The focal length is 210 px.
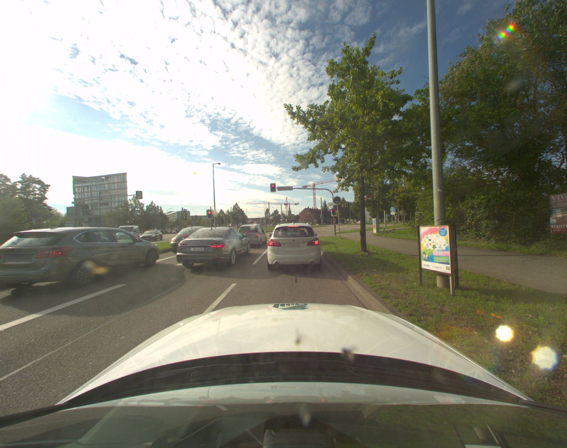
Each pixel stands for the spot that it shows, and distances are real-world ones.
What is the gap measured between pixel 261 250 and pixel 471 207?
34.6ft

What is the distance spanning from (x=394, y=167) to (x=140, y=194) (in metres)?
27.5

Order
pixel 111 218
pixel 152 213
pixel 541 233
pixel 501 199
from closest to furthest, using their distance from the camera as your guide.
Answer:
1. pixel 541 233
2. pixel 501 199
3. pixel 111 218
4. pixel 152 213

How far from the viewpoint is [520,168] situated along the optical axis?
7831mm

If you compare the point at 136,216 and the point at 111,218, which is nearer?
the point at 111,218

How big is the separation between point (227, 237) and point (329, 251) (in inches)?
187

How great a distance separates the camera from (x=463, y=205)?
9.84m

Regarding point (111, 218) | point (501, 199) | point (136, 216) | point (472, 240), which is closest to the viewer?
point (501, 199)

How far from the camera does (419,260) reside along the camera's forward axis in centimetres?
441

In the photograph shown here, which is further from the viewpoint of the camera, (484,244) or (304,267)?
(484,244)

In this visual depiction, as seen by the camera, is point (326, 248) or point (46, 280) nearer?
point (46, 280)

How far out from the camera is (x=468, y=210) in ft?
31.5

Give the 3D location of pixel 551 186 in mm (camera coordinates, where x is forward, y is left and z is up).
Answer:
(7029, -8753, 1173)

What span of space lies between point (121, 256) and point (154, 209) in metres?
83.4

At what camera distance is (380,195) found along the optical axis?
2992 cm

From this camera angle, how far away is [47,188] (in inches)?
2045

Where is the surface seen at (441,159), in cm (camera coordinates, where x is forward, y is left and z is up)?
(418, -303, 124)

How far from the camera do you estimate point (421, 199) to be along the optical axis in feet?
52.1

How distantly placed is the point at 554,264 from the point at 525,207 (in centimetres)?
320

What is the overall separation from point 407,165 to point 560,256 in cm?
482

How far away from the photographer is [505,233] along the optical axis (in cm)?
806

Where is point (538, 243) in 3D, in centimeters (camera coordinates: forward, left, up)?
(688, -814, -66)

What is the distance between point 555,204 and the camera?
256 inches
